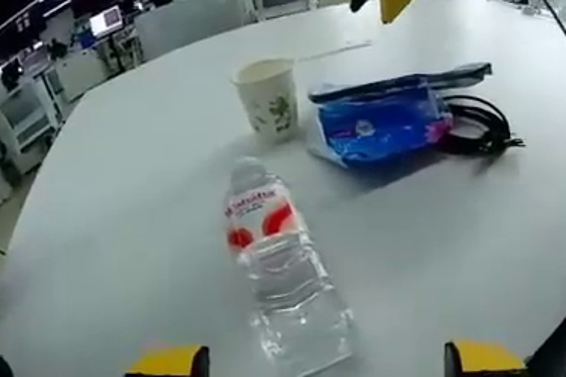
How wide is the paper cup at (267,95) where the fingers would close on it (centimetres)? That'd be about 5.8 cm.
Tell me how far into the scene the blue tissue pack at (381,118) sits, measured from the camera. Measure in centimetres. I'd say 30.7 cm.
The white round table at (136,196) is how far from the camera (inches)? Around 12.6 in.
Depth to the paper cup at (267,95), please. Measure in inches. About 12.1 in from the camera.
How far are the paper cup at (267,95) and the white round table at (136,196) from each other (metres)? My estimate is 0.189 m.
